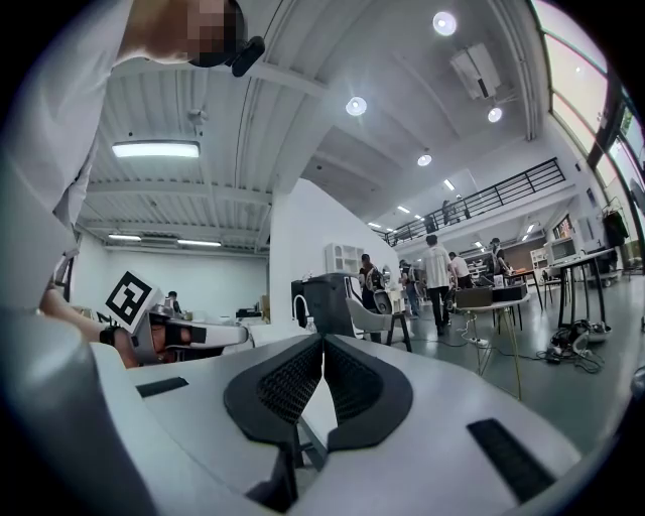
1. Looking at this photo, what's the depth of the surface at (345, 167)? Answer in centimeters. Digits only.
509
2. Looking at this photo, what's the depth of the surface at (207, 209)? Answer in centimeters. Digits only.
256
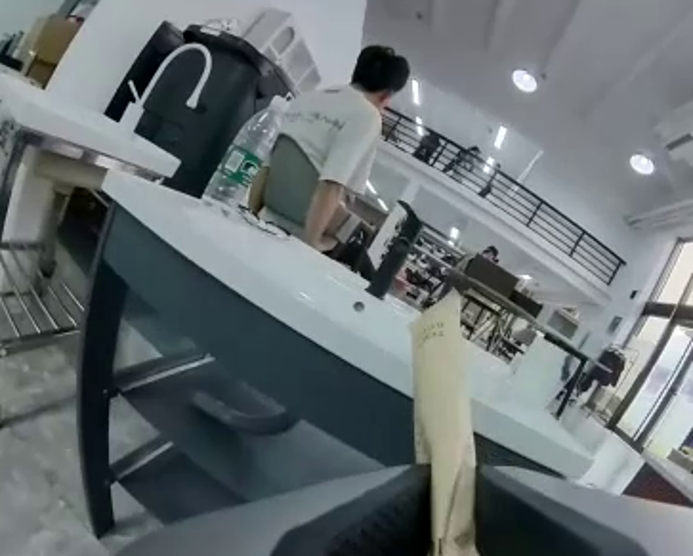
3. Looking at this photo, what's the depth of the surface at (560, 169)? Answer in centimeters. Digits only.
504
4. Looking at this photo, what's the depth of the surface at (380, 127)? Answer in centimeters. Digits only.
97
